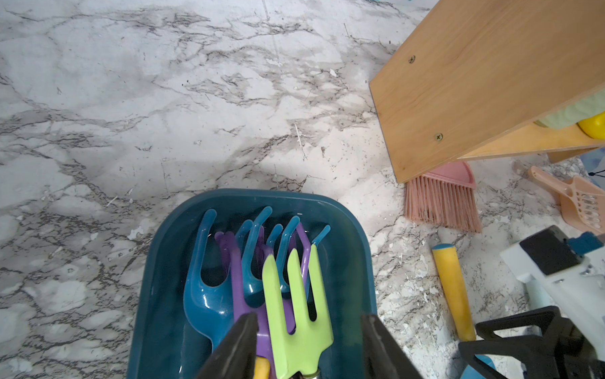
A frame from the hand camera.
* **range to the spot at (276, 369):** 173 mm.
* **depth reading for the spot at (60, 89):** 226 mm.
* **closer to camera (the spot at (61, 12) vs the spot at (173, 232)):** The spot at (173, 232).
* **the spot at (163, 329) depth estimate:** 161 mm.
